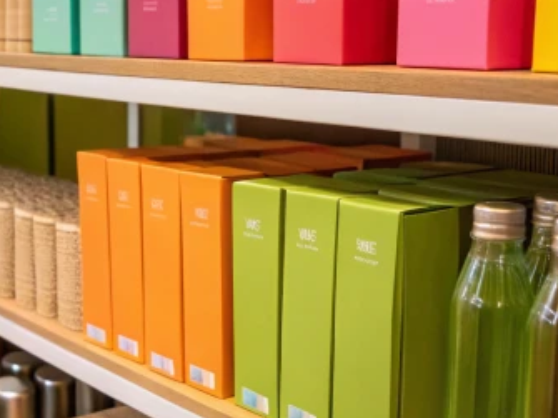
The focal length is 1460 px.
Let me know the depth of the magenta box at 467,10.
around 102.5cm
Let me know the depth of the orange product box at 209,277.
around 124.8cm
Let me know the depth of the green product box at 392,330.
around 107.0cm
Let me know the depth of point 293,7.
around 117.5cm
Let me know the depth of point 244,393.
around 122.6cm
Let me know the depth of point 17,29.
around 161.0cm
